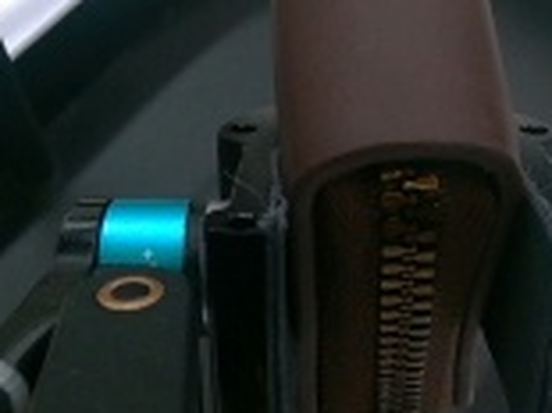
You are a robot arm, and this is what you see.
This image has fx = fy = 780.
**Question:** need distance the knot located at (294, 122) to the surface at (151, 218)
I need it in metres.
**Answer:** knot not visible

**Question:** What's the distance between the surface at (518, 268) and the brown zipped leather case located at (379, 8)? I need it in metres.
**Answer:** approximately 0.034 meters

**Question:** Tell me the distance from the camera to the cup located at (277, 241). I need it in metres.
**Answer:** not in the image

